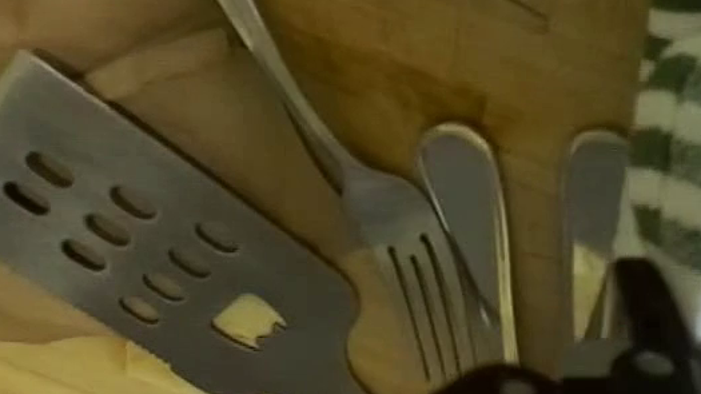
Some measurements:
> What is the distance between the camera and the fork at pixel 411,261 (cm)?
29.3 centimeters
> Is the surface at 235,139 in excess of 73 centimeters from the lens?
No
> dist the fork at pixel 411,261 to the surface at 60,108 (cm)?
11.2 centimeters
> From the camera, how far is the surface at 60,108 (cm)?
30.2 centimeters
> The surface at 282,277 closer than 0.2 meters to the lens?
No
